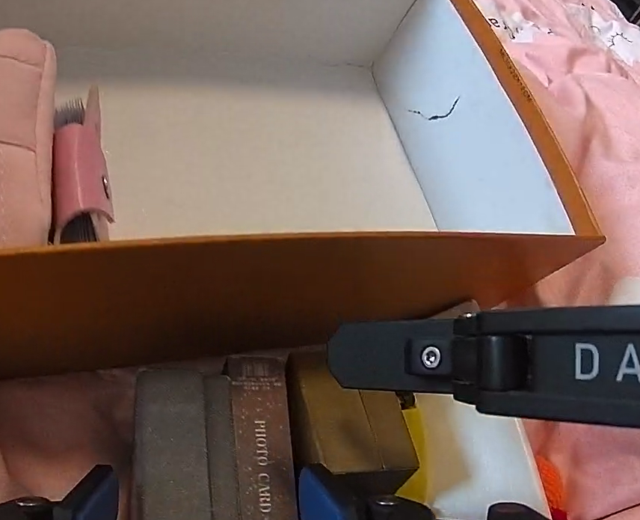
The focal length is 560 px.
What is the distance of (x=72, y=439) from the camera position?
205mm

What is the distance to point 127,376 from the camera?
0.754ft

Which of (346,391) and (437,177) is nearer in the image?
(346,391)

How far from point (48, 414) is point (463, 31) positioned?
32.7cm

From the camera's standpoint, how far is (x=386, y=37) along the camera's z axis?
393 mm

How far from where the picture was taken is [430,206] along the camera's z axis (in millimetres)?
379

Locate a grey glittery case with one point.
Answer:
[177,481]

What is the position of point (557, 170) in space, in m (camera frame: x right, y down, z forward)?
(0.133, -0.052, 0.290)

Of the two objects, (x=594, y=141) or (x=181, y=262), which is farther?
(x=594, y=141)

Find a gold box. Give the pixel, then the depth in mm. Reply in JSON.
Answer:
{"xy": [349, 436], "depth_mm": 204}

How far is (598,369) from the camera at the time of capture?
3.15 inches

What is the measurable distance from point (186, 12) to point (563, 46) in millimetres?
499

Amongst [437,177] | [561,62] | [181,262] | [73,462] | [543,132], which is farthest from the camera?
[561,62]

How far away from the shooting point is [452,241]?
210 mm

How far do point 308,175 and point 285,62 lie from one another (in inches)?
4.02

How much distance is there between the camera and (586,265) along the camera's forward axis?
1.055ft

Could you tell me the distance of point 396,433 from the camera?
0.215 metres

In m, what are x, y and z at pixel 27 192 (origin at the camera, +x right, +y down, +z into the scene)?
(-0.098, -0.026, 0.171)

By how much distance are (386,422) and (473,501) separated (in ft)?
0.225
